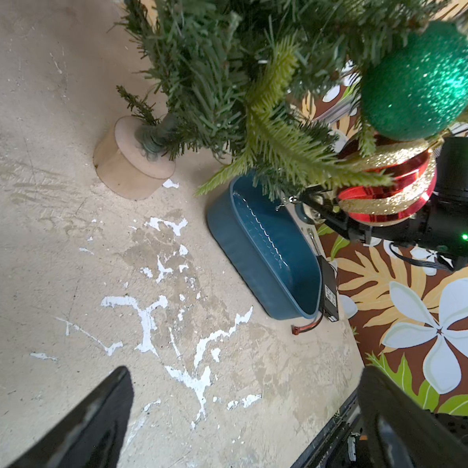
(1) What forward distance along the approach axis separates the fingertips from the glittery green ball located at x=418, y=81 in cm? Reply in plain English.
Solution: 9.4 cm along the approach axis.
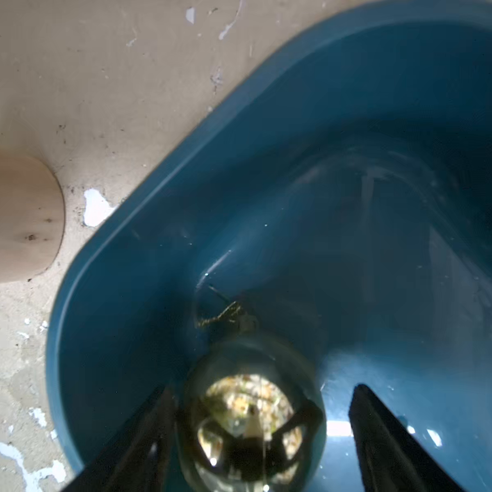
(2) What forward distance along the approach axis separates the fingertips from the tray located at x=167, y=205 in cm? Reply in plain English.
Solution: 1.9 cm along the approach axis.
